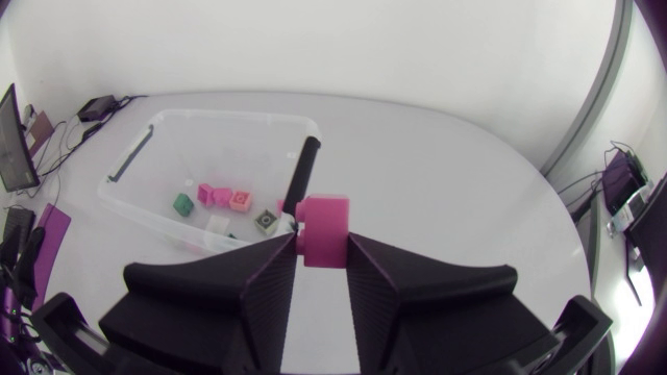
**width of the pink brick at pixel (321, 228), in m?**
About 0.021 metres across.

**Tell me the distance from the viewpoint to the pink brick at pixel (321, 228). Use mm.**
About 105 millimetres from the camera.

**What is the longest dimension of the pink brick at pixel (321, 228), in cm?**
3.3 centimetres, roughly.

